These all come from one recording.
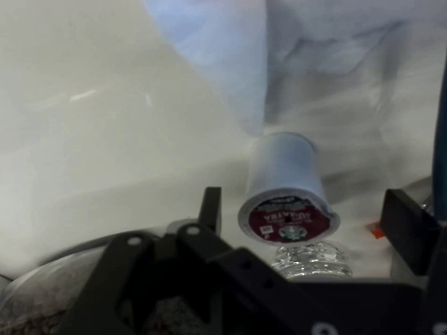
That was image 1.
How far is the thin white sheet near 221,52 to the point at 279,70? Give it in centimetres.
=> about 3.4 centimeters
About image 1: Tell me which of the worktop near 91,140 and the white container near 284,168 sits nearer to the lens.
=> the white container
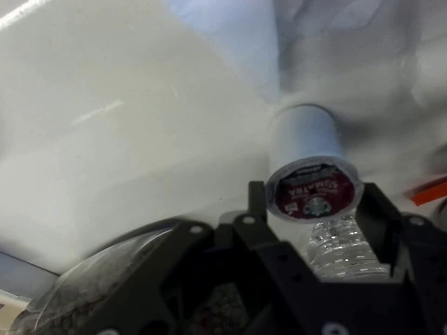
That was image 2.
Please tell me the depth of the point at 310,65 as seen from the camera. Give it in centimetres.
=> about 16.6 centimeters
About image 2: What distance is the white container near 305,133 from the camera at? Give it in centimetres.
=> about 16.2 centimeters
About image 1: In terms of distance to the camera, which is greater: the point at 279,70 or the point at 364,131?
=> the point at 364,131
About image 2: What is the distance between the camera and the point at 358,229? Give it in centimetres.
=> about 26.1 centimeters
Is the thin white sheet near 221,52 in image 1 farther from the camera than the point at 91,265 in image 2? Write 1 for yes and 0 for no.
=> 0
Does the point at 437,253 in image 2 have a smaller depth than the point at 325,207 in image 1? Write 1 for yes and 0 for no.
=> 1
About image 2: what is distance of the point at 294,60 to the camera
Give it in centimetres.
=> about 16.4 centimeters
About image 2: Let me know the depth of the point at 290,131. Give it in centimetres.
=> about 16.9 centimeters
